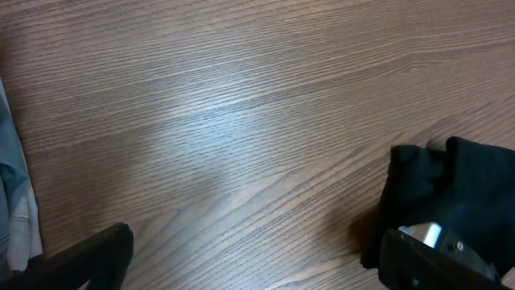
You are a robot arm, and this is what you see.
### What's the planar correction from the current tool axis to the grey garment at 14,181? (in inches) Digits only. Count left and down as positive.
[7.1, 1.4]

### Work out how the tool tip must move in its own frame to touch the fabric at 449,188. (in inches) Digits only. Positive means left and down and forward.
[-9.6, 4.8, 8.0]

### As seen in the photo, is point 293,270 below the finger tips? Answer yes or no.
Yes.

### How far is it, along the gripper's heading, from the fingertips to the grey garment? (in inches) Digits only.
3.5

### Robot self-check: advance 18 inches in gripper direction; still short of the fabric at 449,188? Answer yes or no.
No.

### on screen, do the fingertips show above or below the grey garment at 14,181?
Below.

